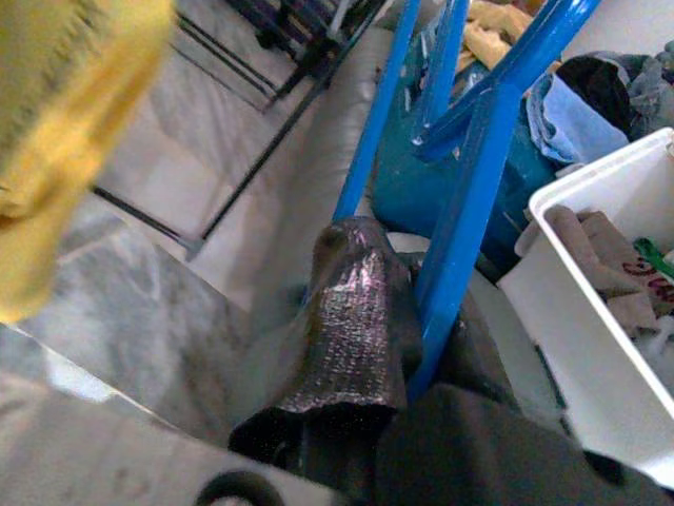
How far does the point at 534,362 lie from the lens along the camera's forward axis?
0.445 meters

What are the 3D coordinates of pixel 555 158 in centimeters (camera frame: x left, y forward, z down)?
(-29.3, 56.8, -11.9)

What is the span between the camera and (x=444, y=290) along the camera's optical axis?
0.068m

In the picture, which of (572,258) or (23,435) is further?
(572,258)

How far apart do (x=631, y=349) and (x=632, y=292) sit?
0.291 feet

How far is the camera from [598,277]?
43.3 centimetres

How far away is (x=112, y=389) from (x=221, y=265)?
301 mm

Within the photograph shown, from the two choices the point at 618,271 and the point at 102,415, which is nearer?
the point at 102,415

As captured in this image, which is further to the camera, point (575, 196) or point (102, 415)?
point (575, 196)

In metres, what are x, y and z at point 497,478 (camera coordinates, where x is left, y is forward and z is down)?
(-0.019, 0.051, 0.028)

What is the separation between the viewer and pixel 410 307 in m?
0.067

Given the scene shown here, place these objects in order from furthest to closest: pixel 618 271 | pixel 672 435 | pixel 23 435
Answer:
pixel 618 271 > pixel 672 435 > pixel 23 435

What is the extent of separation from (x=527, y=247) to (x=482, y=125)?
0.444 m

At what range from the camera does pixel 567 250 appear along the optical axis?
461 mm

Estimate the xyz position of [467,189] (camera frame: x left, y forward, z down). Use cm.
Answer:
(-2.2, 7.1, -1.0)

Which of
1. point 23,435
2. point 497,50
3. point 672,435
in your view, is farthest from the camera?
point 497,50

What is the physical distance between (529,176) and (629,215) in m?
0.137

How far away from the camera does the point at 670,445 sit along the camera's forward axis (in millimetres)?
318

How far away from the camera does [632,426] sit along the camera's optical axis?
0.346 meters

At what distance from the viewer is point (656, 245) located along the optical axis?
1.701ft

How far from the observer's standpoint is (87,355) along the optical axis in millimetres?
660

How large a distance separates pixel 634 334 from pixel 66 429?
459mm

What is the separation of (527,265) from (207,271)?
1.991 feet
